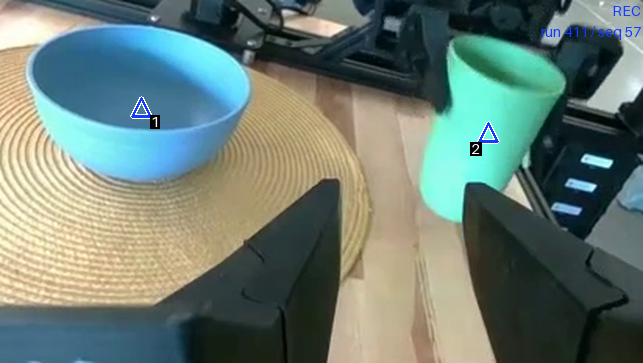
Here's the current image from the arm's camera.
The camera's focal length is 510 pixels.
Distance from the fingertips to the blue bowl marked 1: 36.9 cm.
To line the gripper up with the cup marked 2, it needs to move 6.8 cm to the right.
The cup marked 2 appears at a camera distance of 32.6 cm.
